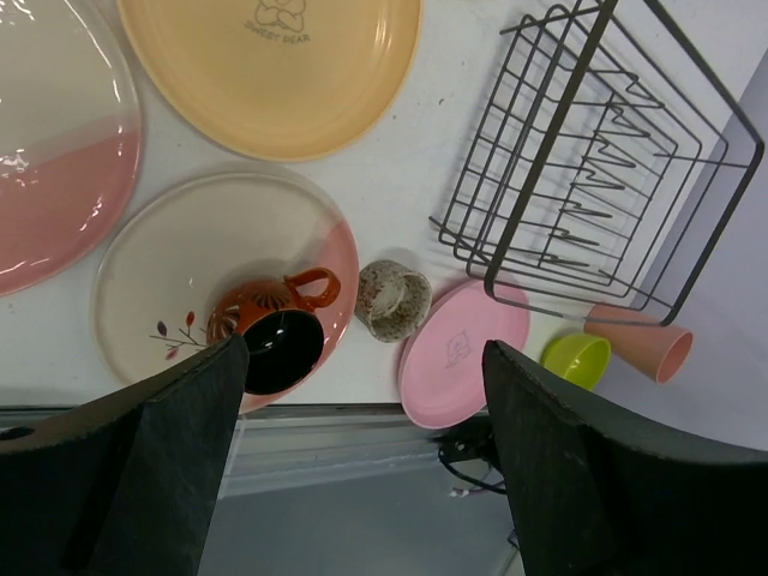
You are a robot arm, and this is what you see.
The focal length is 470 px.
The answer for where the cream-and-pink plate at (222,231) is vertically in the image relative to the yellow-orange plate at (281,78) is down.
With respect to the cream-and-pink plate at (222,231), the fingertips show up on the right side of the frame.
To align with the gripper, the yellow-orange plate at (281,78) must be shifted in the image frame to the right.
